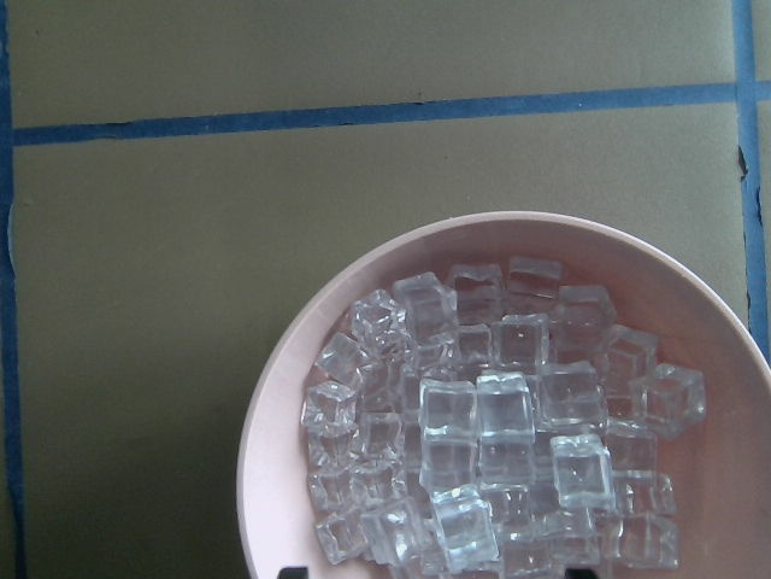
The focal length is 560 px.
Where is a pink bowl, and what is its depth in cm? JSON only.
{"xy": [718, 463], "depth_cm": 23.0}
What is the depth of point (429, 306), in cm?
25.0
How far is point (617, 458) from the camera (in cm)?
24.3
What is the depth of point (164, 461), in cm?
30.6
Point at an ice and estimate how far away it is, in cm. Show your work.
Position in the image: (667, 401)
Endpoints: (665, 364), (672, 438)
Size in the image = √((672 − 665)² + (438 − 364)²) = 74 px
True size ≈ 3.2 cm
Depth = focal length × true size ÷ size in the image = 560 × 3.2 ÷ 74 = 24.2 cm
